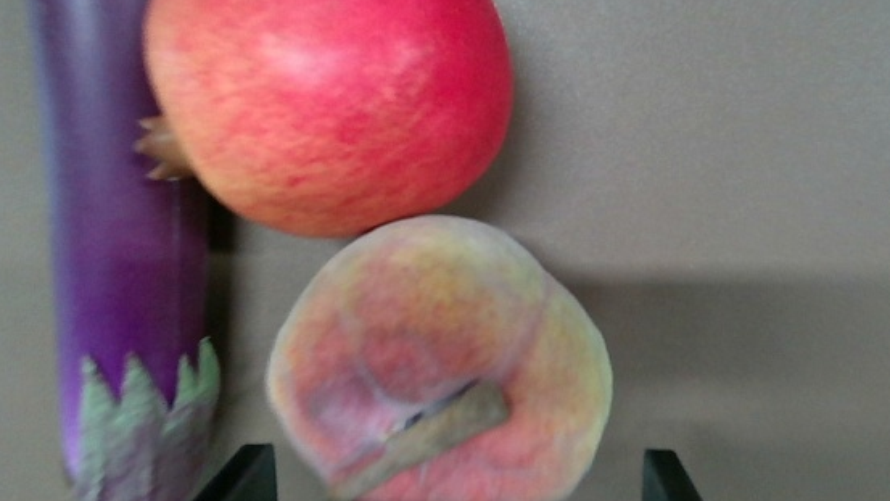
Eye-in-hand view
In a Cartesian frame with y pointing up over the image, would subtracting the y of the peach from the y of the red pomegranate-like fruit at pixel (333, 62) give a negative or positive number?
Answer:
Positive
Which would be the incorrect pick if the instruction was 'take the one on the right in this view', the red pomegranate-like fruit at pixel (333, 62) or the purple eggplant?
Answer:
The purple eggplant
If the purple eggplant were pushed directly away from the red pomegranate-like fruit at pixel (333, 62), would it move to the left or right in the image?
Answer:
Left
